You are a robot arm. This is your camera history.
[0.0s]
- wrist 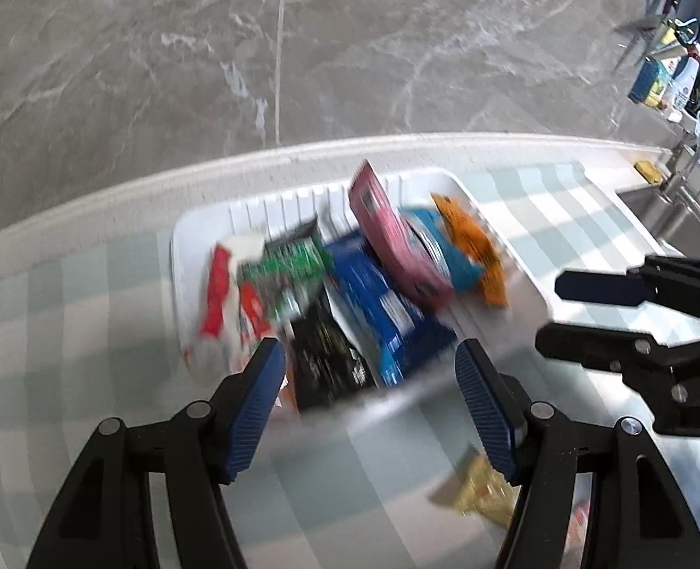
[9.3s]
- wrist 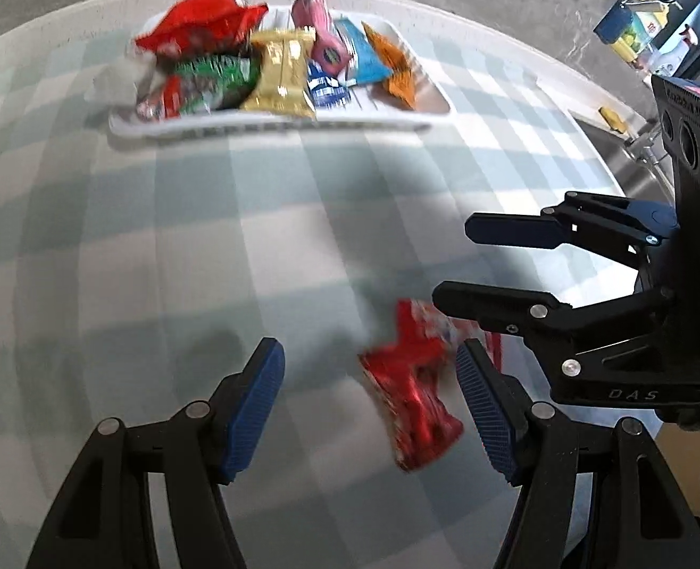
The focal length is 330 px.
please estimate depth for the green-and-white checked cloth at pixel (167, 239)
6.7 inches
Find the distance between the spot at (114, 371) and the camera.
5.3 inches
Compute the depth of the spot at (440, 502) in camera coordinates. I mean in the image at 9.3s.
6.1 inches
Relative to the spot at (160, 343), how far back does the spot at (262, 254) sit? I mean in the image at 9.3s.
1.4 inches
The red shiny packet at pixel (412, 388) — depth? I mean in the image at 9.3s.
6.1 inches
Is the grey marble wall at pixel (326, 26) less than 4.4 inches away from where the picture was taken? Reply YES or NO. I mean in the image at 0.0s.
NO
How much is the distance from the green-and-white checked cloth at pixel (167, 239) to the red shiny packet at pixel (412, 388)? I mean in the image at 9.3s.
6.2 inches
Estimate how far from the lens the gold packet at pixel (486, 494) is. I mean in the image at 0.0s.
6.4 inches
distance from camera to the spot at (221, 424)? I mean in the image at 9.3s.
2.9 inches
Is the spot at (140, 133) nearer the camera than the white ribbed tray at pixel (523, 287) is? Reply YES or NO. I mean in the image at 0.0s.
YES
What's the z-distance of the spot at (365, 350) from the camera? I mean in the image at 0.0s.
8.8 inches
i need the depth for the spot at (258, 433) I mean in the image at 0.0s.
3.3 inches
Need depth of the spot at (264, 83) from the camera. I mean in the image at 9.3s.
7.1 inches
